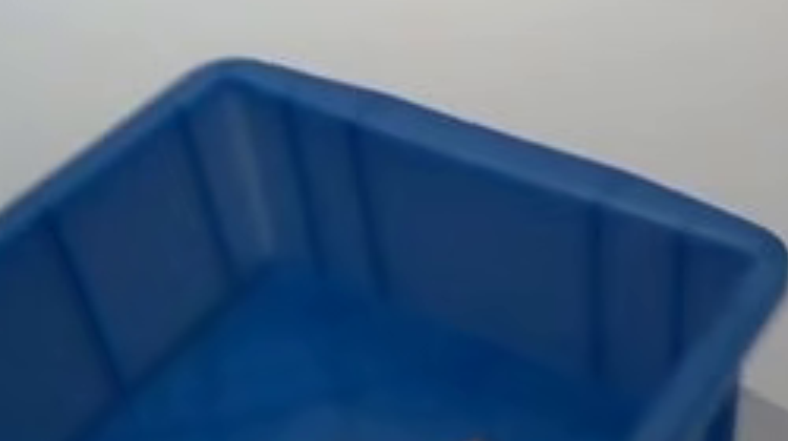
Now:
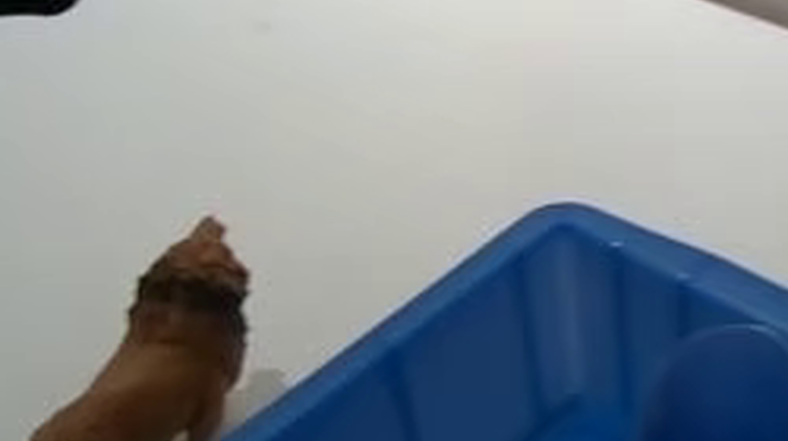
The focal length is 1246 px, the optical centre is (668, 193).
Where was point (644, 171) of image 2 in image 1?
[338, 46]
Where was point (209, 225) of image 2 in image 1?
out of view
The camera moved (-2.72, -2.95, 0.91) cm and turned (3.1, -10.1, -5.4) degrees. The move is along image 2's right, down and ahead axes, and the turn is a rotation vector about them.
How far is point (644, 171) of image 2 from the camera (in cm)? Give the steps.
Same point in image 1: (338, 46)
Lens distortion: small
Without the rotation = (338, 46) rotated by (-3.1, 10.1, 5.4) degrees = (577, 98)
Shift in y = 98 - 171 = -73 px
Pixels from centre = 98 - 193 = -95 px
Depth = (focal length · move down - pixels from centre · move ahead) / shift = (1246 · (-2.95) - (-95) · 0.91) / (-73) = (-3675.7 - (-86.45)) / (-73) = -3589.25 / (-73) = 49.2 cm
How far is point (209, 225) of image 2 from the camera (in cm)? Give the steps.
Same point in image 1: out of view, so can't triangulate
Estimated depth ≈ 36.2 cm
